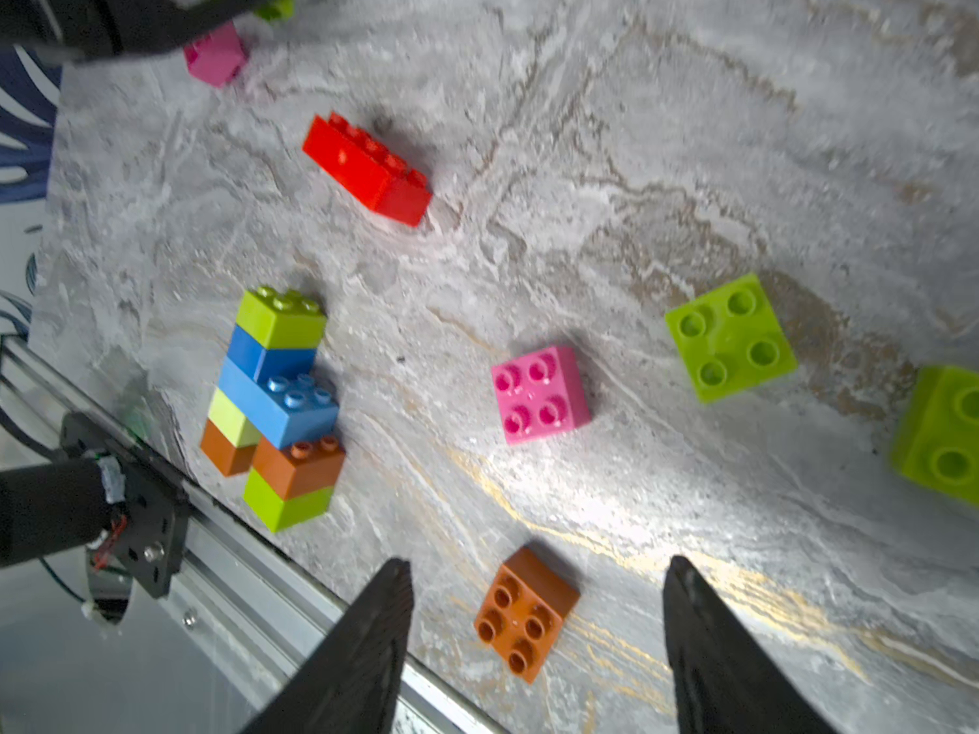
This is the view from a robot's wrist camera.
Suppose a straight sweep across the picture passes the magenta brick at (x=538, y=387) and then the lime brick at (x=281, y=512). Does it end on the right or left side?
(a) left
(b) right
(a)
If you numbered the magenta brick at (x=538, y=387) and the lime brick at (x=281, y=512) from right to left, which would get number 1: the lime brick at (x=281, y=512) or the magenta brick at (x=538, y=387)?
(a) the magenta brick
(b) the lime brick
(a)
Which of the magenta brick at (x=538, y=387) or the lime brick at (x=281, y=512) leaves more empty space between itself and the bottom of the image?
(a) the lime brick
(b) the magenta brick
(b)
